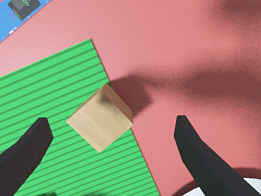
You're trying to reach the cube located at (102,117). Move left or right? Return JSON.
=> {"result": "left"}
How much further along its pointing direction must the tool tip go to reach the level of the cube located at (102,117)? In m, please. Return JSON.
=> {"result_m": 0.043}
